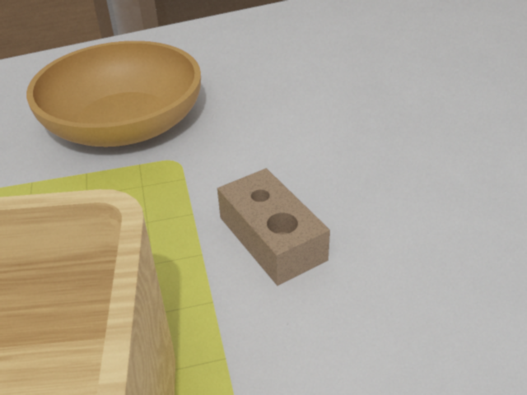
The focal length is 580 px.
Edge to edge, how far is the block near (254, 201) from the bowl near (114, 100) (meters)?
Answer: ~0.08 m
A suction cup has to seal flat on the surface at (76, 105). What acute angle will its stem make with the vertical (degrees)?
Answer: ~30 deg
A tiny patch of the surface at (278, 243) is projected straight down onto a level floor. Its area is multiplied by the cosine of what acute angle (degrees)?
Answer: ~0 deg
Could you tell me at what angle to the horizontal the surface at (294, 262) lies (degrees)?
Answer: ~90 deg
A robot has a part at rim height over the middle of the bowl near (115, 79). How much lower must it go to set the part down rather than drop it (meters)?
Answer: ~0.03 m
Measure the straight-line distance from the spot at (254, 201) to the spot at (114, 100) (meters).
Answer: ~0.18 m
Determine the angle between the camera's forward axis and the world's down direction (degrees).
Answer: ~49 deg
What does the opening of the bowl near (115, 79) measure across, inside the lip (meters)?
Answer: ~0.11 m
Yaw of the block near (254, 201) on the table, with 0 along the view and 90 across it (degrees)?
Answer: ~30 deg
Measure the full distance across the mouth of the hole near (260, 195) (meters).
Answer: ~0.01 m
